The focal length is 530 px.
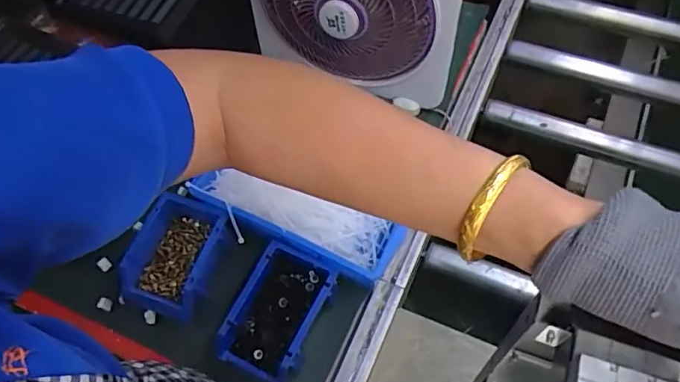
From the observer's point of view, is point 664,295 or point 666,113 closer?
point 664,295

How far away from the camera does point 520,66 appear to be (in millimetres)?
1028

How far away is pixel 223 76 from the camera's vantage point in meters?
0.326

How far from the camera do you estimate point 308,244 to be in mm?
690

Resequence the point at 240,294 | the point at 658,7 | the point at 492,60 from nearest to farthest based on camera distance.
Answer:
1. the point at 240,294
2. the point at 492,60
3. the point at 658,7

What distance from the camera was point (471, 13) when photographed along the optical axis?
38.87 inches

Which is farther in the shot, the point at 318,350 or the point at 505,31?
the point at 505,31

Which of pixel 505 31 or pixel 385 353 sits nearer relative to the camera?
pixel 385 353

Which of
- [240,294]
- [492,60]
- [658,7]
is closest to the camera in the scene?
[240,294]

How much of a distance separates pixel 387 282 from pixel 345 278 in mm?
73

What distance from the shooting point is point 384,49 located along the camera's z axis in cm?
79.1

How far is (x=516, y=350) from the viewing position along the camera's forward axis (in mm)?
381

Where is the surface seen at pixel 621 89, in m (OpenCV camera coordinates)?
(0.525, -0.190, 0.984)

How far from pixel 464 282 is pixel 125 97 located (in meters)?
0.621

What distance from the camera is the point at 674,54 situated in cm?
108.1

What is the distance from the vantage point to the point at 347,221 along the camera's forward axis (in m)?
0.744

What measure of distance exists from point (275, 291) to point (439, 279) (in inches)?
10.20

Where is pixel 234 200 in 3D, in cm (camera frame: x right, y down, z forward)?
(-14.9, 1.4, 75.6)

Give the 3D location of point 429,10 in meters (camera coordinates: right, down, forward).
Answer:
(0.122, -0.246, 0.725)

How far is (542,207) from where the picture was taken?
237mm

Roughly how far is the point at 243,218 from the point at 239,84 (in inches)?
16.46

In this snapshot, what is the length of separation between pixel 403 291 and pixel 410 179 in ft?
1.676

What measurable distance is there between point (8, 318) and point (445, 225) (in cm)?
21.6
